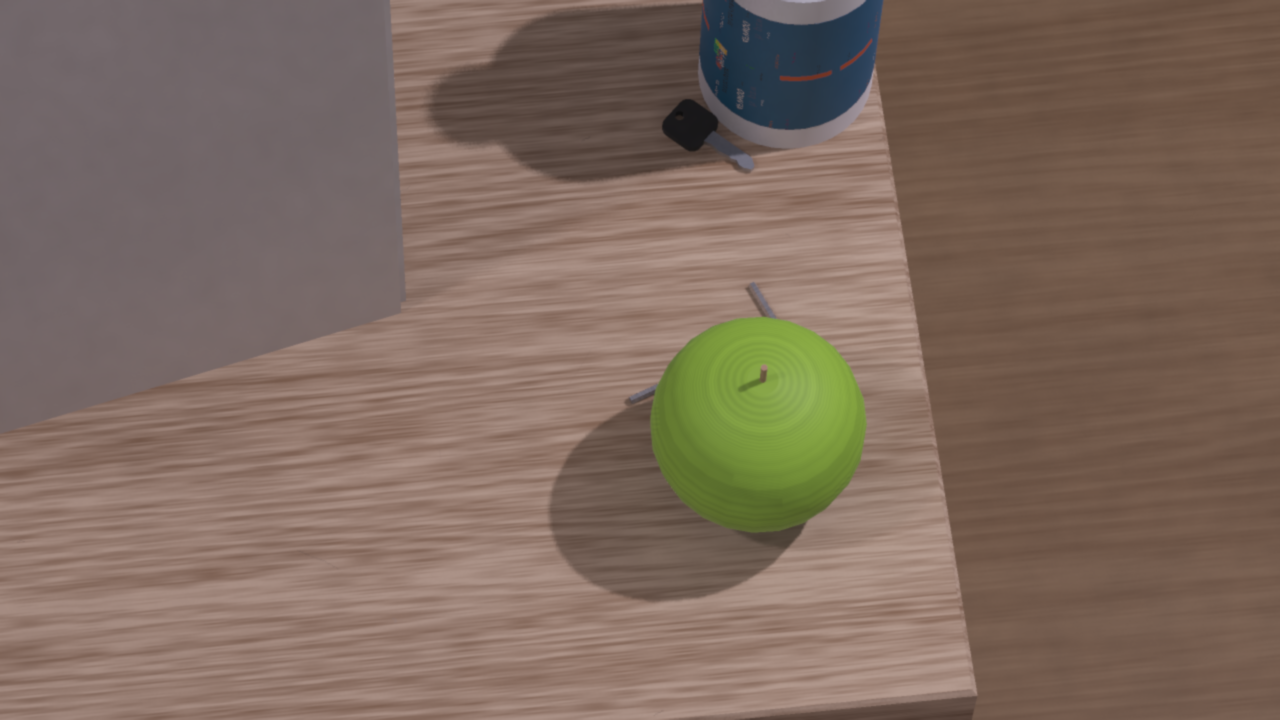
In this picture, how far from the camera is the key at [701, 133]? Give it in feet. roughly 5.7 ft
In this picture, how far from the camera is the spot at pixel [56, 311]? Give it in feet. roughly 5.3 ft
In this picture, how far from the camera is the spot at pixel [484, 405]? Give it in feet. roughly 5.5 ft
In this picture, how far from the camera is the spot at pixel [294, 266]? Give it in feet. roughly 5.4 ft
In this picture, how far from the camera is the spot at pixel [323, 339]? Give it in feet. roughly 5.6 ft
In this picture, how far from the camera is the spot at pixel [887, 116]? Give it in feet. roughly 8.5 ft
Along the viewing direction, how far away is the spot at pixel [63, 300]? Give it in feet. roughly 5.3 ft
